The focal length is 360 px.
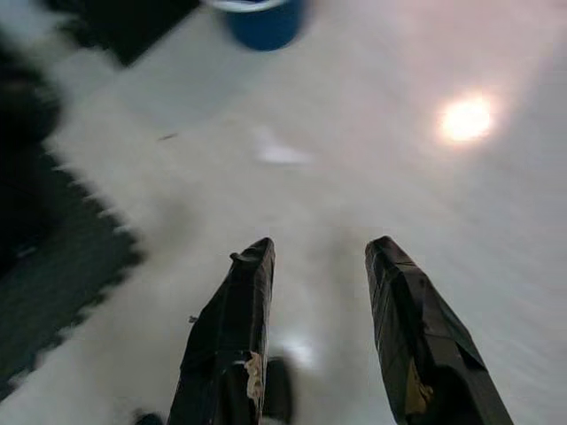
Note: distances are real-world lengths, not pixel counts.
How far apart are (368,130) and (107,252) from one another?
626 mm

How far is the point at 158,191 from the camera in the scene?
2.597ft

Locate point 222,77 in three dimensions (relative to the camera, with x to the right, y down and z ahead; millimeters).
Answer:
(-148, -318, 867)

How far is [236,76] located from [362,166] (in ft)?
1.228

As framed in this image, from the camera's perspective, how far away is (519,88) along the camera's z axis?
81.6cm

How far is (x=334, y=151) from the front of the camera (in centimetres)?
79.2

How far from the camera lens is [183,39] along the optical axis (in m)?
0.912

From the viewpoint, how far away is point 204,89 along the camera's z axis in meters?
0.860

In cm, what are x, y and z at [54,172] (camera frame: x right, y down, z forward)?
(-53.0, -8.4, 82.6)

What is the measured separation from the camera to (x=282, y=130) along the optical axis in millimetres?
812

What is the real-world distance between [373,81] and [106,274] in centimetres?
72.7

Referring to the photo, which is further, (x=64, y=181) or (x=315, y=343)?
(x=64, y=181)

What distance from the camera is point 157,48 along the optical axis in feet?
2.987

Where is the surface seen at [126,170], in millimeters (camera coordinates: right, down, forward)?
(-358, -87, 814)

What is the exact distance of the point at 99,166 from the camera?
2.705 ft

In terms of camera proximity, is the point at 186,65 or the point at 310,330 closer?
the point at 310,330

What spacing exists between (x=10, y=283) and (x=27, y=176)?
246 mm

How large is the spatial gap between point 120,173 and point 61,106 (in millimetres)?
246

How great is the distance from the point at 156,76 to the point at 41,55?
30.2cm

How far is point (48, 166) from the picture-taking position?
0.831 metres

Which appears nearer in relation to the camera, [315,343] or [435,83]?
[315,343]
